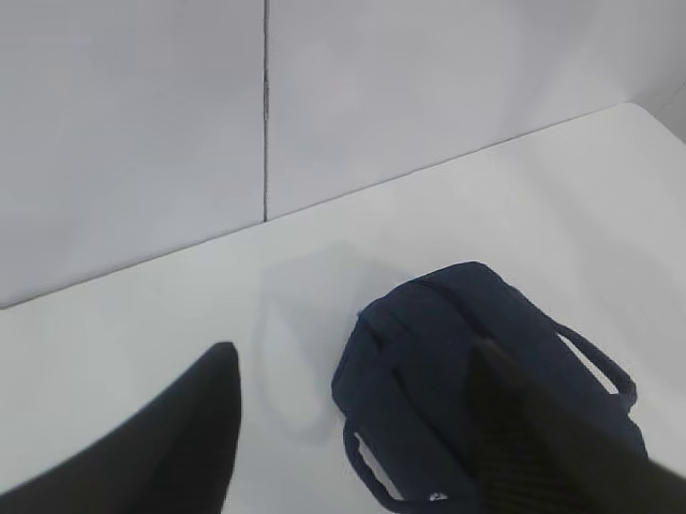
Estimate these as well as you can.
Would the hand remain short of the lunch bag at 429,354 following a 300 mm forward move along its axis?
a: No
b: Yes
a
Determine whether the lunch bag at 429,354 is positioned to the right of the gripper in the frame.
a: No
b: Yes
b
